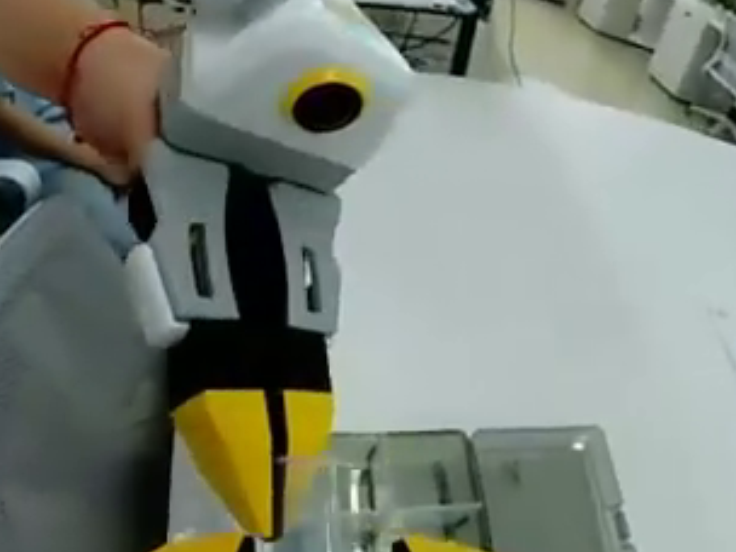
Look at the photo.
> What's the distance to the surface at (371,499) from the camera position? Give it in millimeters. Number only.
318
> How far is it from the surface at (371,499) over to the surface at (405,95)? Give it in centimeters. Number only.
26.1
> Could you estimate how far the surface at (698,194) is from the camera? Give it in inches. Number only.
27.5
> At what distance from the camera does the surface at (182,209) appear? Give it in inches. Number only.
6.0
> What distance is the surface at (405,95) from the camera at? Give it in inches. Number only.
6.3
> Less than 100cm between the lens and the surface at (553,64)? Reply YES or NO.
NO
